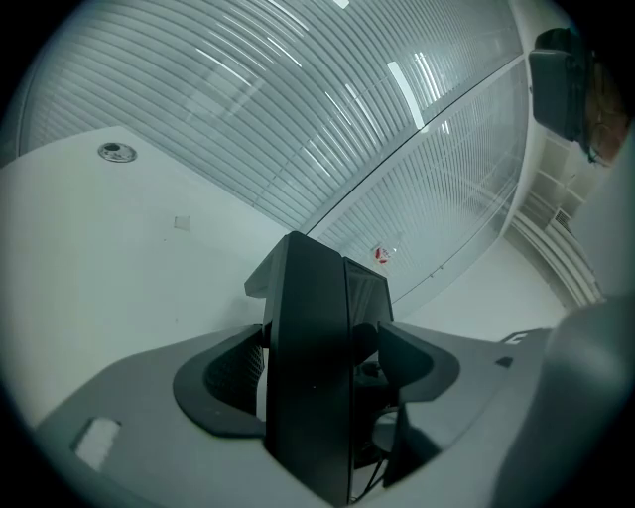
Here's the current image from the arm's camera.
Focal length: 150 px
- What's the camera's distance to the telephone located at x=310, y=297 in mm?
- That's 100 mm.
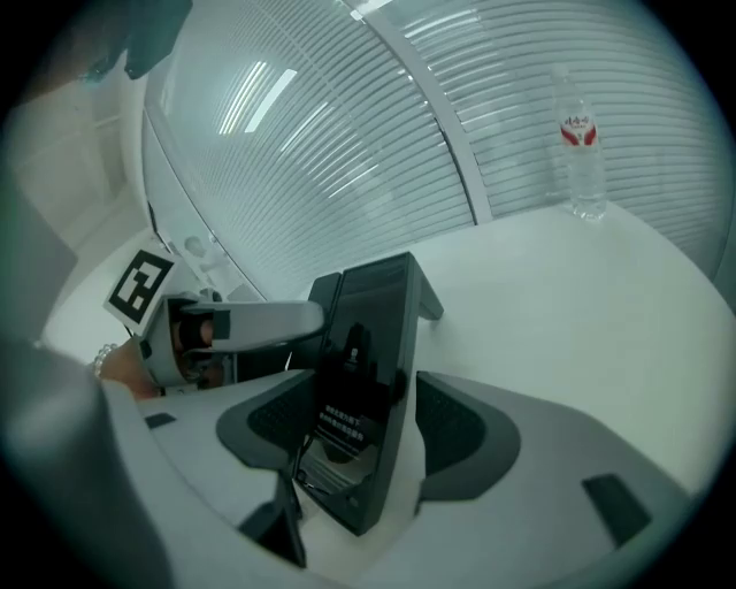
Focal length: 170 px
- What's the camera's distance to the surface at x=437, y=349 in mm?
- That's 206 mm.
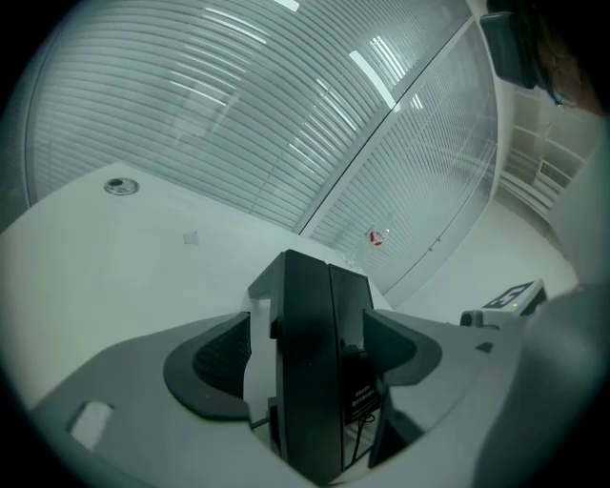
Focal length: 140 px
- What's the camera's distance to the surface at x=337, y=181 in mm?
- That's 373 mm.
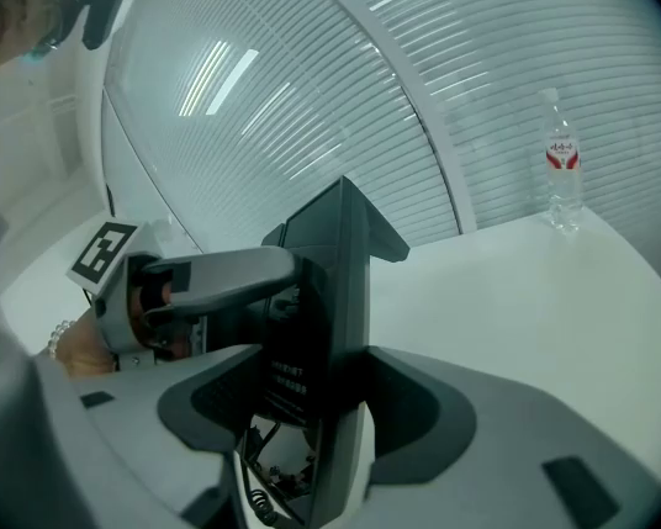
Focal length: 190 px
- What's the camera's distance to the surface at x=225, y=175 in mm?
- That's 539 mm.
